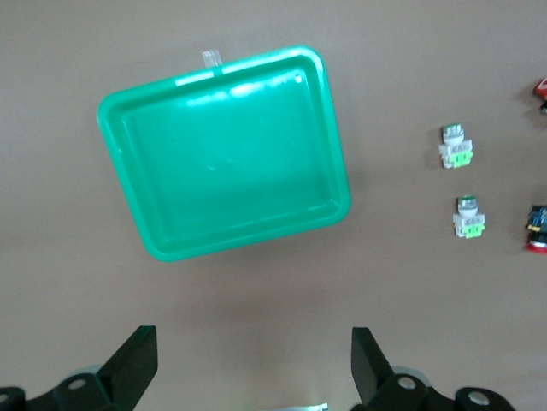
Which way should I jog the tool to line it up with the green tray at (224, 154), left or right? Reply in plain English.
The answer is left.
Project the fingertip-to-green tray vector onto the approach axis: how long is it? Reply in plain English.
Around 36.1 cm to go.
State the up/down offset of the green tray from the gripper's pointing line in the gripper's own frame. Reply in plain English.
11.6 cm up in the tool frame.
